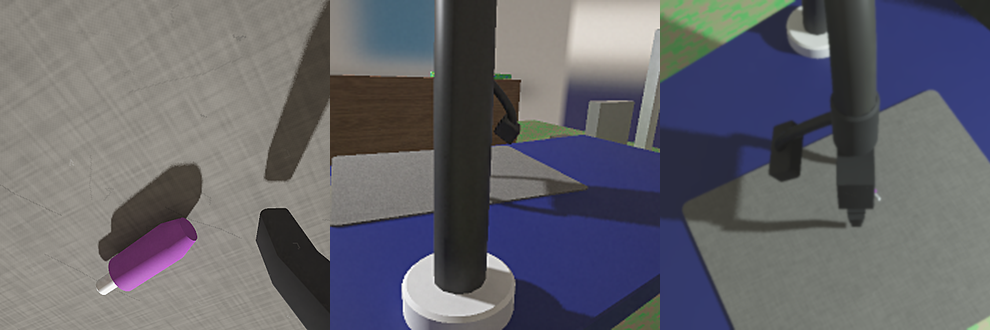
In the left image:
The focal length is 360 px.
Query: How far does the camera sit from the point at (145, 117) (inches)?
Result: 3.7 in
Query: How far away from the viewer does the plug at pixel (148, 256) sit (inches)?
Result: 4.3 in
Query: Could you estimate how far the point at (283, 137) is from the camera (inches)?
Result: 3.9 in
